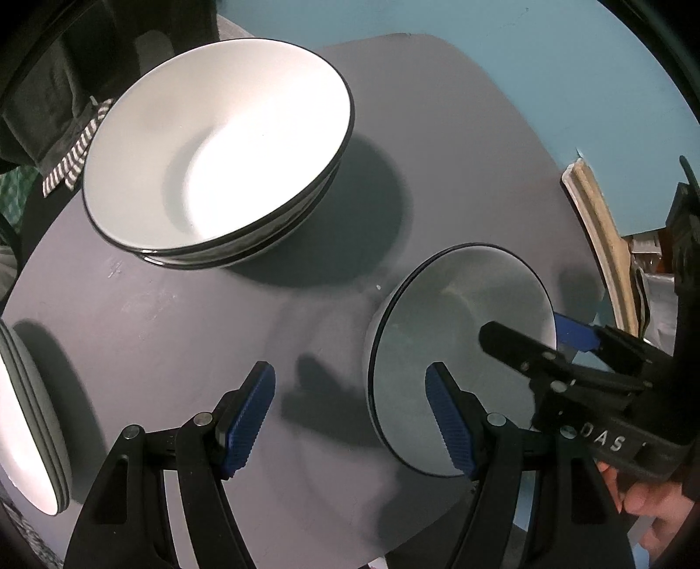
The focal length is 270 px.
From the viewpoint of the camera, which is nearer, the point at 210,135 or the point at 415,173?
the point at 210,135

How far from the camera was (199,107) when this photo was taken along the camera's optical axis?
10.1cm

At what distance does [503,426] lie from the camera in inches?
2.55

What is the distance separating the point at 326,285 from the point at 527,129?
0.279m

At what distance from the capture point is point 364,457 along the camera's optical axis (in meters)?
0.145

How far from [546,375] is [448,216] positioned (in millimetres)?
119

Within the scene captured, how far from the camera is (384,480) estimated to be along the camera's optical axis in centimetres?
14.7

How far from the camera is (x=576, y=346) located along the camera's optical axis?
137 millimetres

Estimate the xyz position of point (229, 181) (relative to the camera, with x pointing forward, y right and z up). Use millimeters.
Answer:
(120, -63, 59)

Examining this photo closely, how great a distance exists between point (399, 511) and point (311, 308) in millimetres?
161

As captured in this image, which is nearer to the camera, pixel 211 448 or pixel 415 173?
pixel 211 448

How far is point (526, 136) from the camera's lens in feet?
0.660

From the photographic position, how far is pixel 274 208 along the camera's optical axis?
0.072 metres

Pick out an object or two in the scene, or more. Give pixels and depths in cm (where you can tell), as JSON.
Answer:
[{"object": "striped cloth", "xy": [70, 158]}, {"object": "teal wall", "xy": [525, 65]}, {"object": "grey table", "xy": [174, 332], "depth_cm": 12.7}]

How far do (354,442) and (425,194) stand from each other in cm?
16.4

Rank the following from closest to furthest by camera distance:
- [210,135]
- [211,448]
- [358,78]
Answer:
[211,448] < [210,135] < [358,78]

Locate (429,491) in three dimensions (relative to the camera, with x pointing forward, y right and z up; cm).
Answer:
(15.2, 5.9, -14.4)

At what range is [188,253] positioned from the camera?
0.227 feet
